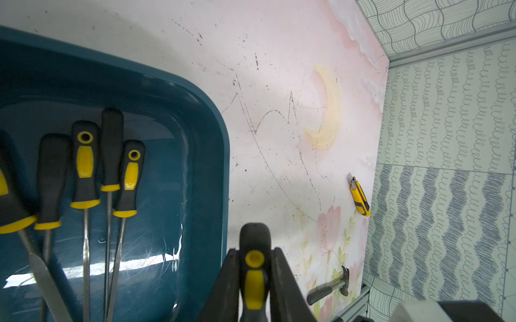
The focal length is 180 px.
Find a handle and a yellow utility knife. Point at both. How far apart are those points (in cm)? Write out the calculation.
Handle: pixel (133, 154), depth: about 15.5 cm
Yellow utility knife: pixel (361, 201), depth: about 47.7 cm
Offset in the image plane: about 40.1 cm
Depth offset = 47.7 - 15.5 = 32.2 cm
Distance = sqrt(offset in the image plane^2 + depth offset^2) = sqrt(40.1^2 + 32.2^2) = 51.4 cm
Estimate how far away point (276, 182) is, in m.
0.290
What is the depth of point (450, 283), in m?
0.478
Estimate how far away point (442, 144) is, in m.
0.527
